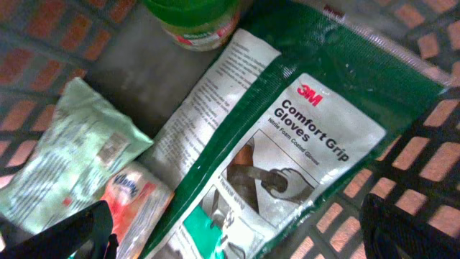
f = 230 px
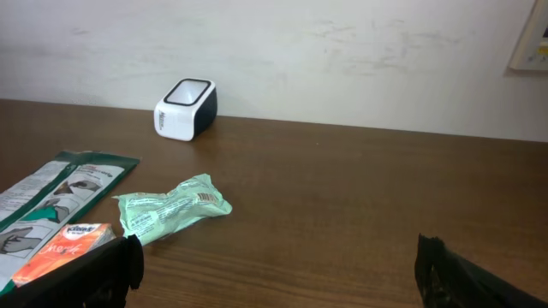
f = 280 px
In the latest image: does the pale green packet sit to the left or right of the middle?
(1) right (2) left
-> 2
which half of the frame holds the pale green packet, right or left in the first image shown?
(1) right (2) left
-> 2
